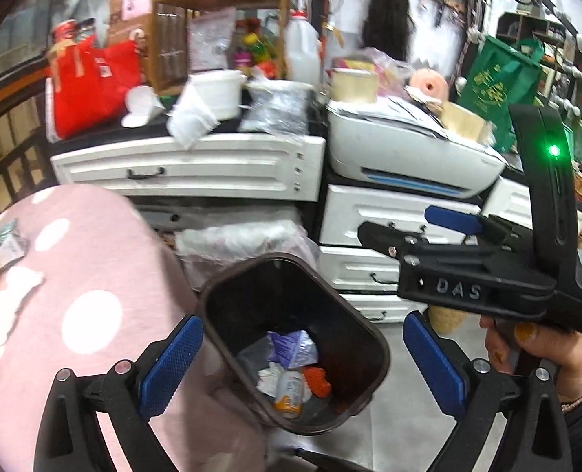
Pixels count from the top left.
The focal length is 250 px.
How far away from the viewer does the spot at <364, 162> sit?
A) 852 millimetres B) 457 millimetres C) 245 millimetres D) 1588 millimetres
B) 457 millimetres

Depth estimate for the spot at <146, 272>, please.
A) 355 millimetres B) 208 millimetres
B) 208 millimetres

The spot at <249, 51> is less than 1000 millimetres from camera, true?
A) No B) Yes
B) Yes

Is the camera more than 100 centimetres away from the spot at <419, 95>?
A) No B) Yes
A) No

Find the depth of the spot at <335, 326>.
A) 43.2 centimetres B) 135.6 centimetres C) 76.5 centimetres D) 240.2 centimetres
A) 43.2 centimetres

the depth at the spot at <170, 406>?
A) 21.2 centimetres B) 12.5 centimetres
B) 12.5 centimetres

